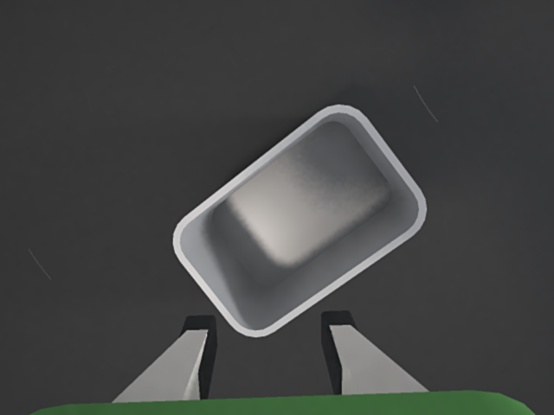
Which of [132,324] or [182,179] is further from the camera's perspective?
[132,324]

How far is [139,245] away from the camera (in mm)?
318

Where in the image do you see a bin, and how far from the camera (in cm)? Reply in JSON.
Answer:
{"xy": [299, 221], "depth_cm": 30.2}

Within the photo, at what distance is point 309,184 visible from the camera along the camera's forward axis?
298mm

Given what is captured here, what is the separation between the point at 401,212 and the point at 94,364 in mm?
267

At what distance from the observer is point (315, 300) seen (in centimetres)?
23.1

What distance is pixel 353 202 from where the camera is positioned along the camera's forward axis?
0.297 meters

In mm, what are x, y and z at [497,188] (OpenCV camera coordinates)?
(151, -13, 290)

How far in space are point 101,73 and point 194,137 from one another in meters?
0.082

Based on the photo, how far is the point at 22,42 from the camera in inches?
11.97

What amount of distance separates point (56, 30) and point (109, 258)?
0.563ft

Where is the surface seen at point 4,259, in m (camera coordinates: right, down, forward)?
(-0.216, 0.042, 0.330)

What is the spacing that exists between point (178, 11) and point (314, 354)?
0.267m

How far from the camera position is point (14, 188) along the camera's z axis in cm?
32.1

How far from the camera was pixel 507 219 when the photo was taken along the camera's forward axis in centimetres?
29.3

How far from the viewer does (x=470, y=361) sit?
0.309 m

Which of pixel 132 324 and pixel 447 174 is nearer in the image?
pixel 447 174
